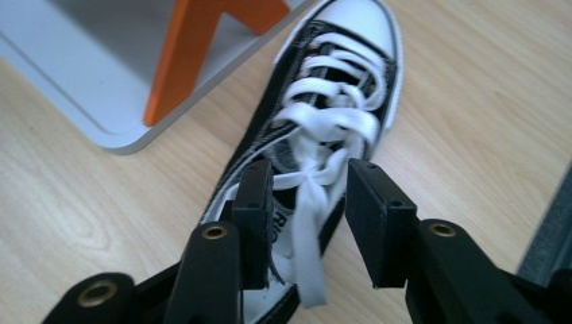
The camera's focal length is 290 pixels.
The difference in camera distance, the surface at (254, 81) minus the surface at (163, 240), is 4.2 centimeters.
The surface at (333, 282) is more remote from the camera than the surface at (383, 243) by 11.6 centimeters.
The z-distance from the camera to the surface at (267, 49) is 23.6 centimeters.
